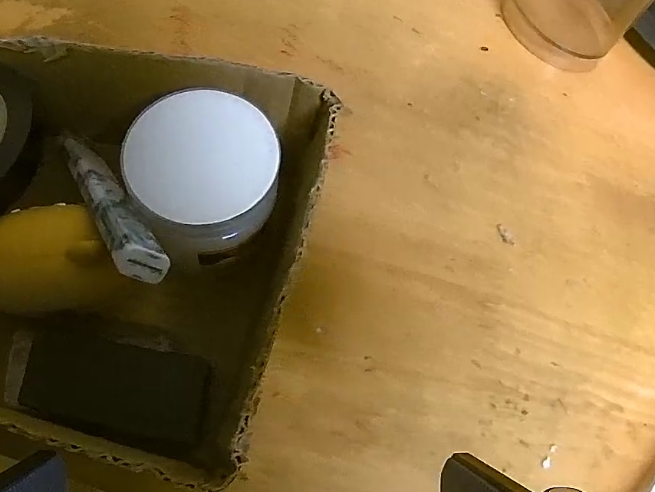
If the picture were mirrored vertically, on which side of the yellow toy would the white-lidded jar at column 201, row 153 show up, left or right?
Right
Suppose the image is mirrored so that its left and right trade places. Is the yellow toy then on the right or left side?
Right
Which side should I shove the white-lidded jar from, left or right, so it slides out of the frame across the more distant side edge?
Left
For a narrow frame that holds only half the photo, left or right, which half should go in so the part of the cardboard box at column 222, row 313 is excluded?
Right
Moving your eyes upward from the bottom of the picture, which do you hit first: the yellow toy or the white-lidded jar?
The yellow toy
